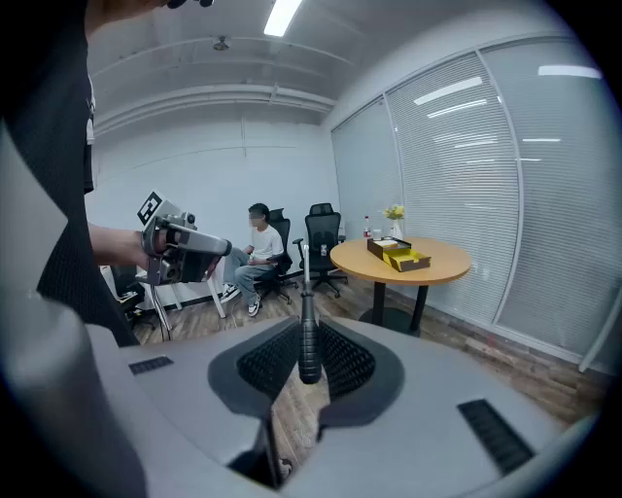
[request] Pixel column 191, row 335 closer than the thin metal shaft at column 307, row 336?
A. No
B. Yes
[reply] A. No
[request] is pixel column 362, row 138 closer than 70 cm to the camera
A. No
B. Yes
[reply] A. No
[request] Is pixel column 389, row 140 located more distant from the camera compared to pixel column 331, row 192?
A. Yes
B. No
[reply] B. No
[request] Where along the depth axis is pixel column 287, row 275, counting from the camera?
A. 154 cm
B. 524 cm
C. 348 cm
D. 232 cm
[reply] D. 232 cm
[request] Give the depth of pixel column 353, row 250 relative to the camera.
A. 178 cm
B. 65 cm
C. 108 cm
[reply] C. 108 cm
[request] What's the camera's distance to pixel column 397, row 200?
A. 234 cm
B. 89 cm
C. 144 cm
D. 378 cm
[reply] C. 144 cm
[request] Measure how far pixel column 389, row 140 and the thin metal shaft at column 307, row 336 are from each other.
A. 194 cm
B. 96 cm
[reply] A. 194 cm
